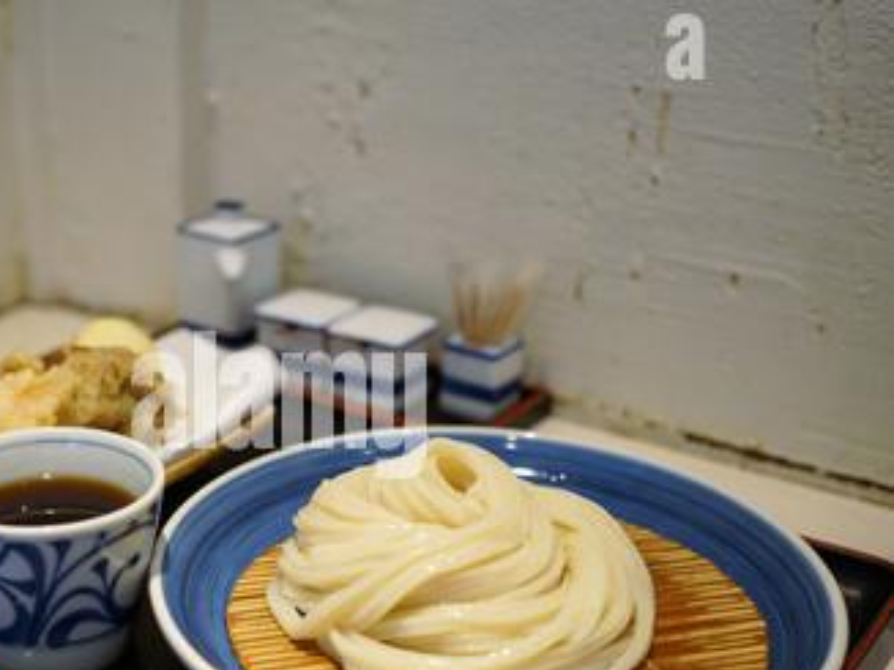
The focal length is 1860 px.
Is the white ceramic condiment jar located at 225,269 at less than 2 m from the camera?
yes
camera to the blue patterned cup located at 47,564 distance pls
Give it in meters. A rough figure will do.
0.69
